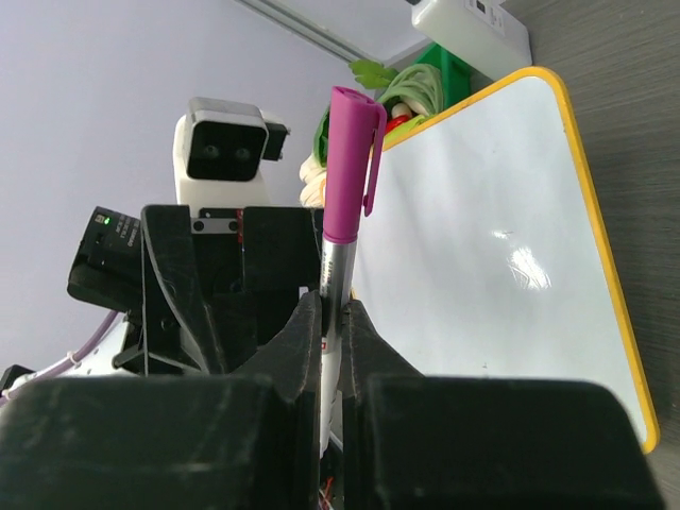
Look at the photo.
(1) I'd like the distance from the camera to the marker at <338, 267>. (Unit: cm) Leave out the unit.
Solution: 13.2
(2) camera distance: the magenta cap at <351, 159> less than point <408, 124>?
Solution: yes
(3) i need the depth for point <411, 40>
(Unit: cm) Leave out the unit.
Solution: 81.7
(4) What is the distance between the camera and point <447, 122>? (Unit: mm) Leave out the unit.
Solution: 328
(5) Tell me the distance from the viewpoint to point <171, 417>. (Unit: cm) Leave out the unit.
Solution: 3.2
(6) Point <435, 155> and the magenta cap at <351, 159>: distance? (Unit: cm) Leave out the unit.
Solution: 26.1
